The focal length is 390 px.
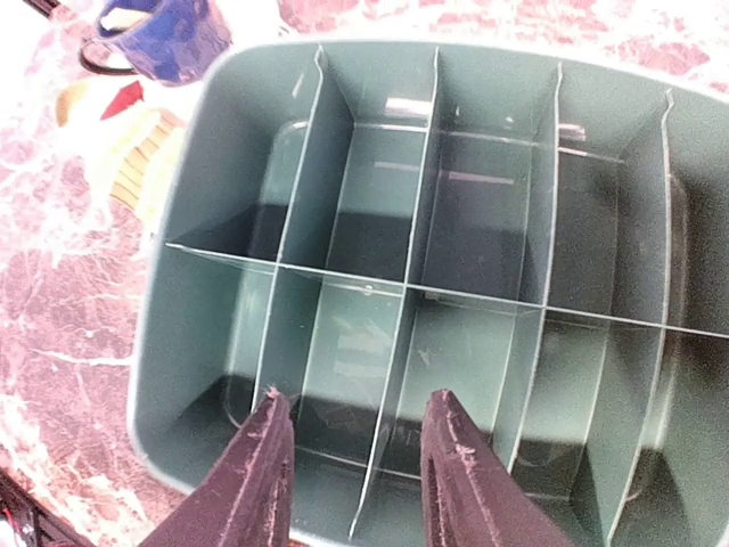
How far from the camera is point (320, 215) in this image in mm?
220

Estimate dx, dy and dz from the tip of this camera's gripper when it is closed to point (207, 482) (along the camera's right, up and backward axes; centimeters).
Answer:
(-2.2, -0.1, 3.1)

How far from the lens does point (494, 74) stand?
169 millimetres

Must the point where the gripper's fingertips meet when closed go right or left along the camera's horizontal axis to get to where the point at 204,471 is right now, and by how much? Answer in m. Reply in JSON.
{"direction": "left", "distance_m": 0.077}

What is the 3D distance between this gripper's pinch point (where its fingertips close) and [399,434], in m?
0.15

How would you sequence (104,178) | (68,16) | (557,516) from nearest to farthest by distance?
(557,516), (104,178), (68,16)

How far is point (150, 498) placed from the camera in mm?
254

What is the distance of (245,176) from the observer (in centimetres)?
23.5

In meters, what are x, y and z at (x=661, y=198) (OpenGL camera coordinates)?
(0.146, 0.036, -0.143)

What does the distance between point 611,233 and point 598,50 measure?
14.4cm

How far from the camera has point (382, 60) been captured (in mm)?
179

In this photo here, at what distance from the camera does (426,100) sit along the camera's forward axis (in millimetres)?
208

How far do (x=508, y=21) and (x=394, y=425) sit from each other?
0.976 feet

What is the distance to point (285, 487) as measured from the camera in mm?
75

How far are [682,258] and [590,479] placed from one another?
5.83 inches

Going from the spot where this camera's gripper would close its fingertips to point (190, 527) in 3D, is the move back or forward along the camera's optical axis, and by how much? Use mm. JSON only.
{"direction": "back", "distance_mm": 41}

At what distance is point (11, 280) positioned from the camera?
13.25 inches

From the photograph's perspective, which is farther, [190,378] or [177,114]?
[177,114]

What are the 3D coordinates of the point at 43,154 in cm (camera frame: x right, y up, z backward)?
(-36.9, 14.4, -35.0)

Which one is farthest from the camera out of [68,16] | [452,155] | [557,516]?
[68,16]

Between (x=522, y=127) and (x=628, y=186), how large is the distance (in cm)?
7.4

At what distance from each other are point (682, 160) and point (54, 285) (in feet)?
1.72

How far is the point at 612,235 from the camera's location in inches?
7.98

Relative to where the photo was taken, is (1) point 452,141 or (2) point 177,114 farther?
(2) point 177,114

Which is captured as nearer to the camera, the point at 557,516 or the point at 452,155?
the point at 557,516

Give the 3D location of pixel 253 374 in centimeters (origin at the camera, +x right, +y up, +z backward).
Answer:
(-6.6, -6.6, -24.7)

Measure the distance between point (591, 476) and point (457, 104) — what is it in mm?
222
